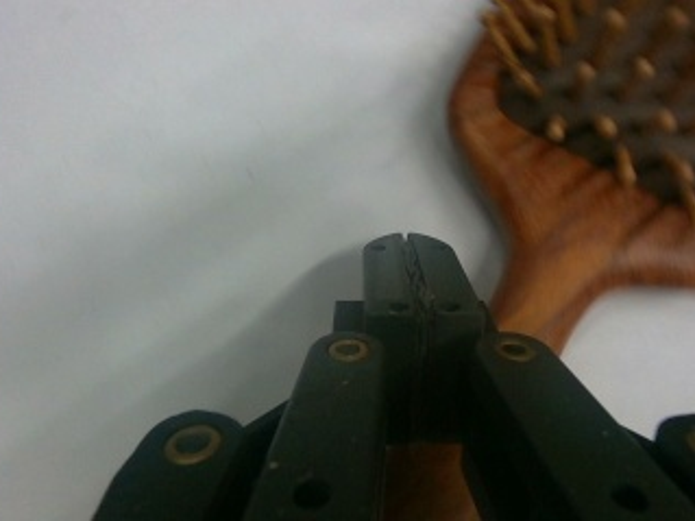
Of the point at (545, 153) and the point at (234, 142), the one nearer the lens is the point at (545, 153).
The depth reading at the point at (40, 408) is 11 centimeters.
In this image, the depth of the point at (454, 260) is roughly 9 centimeters.
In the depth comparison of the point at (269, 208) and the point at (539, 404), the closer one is the point at (539, 404).
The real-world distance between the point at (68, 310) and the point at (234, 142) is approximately 6 centimeters.
